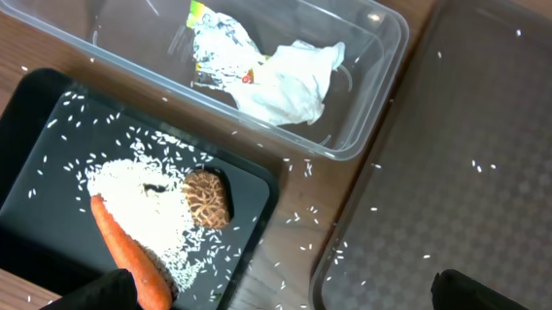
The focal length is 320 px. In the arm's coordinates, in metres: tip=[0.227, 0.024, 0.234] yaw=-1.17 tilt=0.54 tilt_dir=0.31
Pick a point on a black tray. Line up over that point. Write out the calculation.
Black tray: at (39, 239)
Spot straight below the gripper: (273, 224)
Offset right in the picture ≈ -0.246 m
Offset up in the picture ≈ -0.019 m
Picture right, in the arm's axes = (cos(yaw), sin(yaw)) = (cos(-1.17), sin(-1.17)) = (0.390, -0.921)
Picture up, in the arm's axes = (-sin(yaw), cos(yaw)) = (0.921, 0.390)
Move = offset right × picture right + offset up × picture up = -0.246 × (0.390, -0.921) + (-0.019) × (0.921, 0.390) = (-0.113, 0.219) m
Target = tip + move = (0.227, 0.024) + (-0.113, 0.219) = (0.114, 0.243) m
Distance to move = √((-0.113)² + 0.219²) = 0.246 m
Already lined up (within 0.02 m)? 0.246 ≥ 0.02, so no
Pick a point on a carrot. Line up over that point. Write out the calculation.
Carrot: at (132, 260)
Spot straight below the gripper: (273, 224)
Offset right in the picture ≈ -0.139 m
Offset up in the picture ≈ -0.036 m
Picture right, in the arm's axes = (cos(yaw), sin(yaw)) = (cos(-1.17), sin(-1.17)) = (0.390, -0.921)
Picture up, in the arm's axes = (-sin(yaw), cos(yaw)) = (0.921, 0.390)
Move = offset right × picture right + offset up × picture up = -0.139 × (0.390, -0.921) + (-0.036) × (0.921, 0.390) = (-0.087, 0.114) m
Target = tip + move = (0.227, 0.024) + (-0.087, 0.114) = (0.140, 0.138) m
Distance to move = √((-0.087)² + 0.114²) = 0.143 m
Already lined up (within 0.02 m)? 0.143 ≥ 0.02, so no
